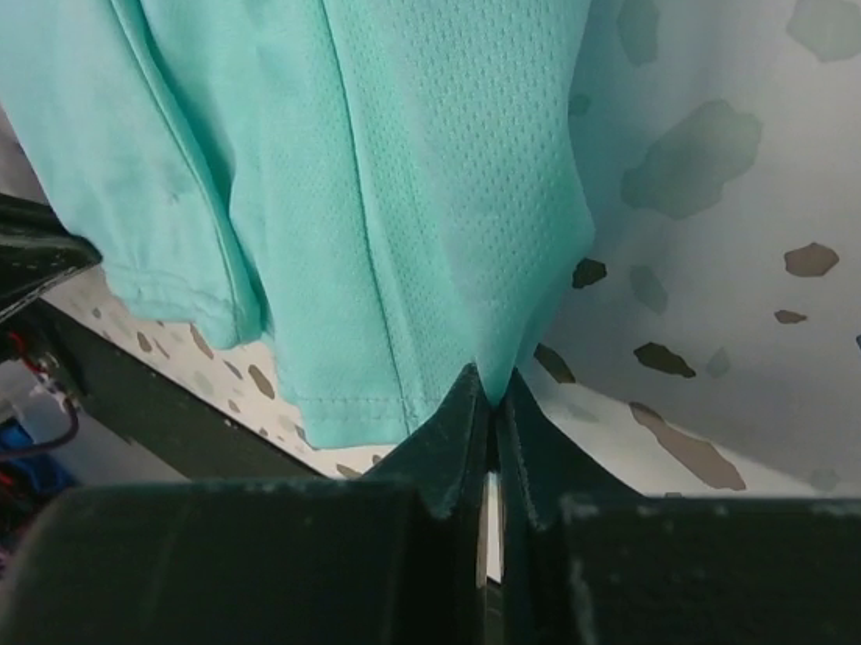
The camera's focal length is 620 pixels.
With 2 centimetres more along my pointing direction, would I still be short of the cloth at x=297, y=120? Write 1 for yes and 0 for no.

1

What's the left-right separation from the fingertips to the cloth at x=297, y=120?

Best guess: 4.4 centimetres left.

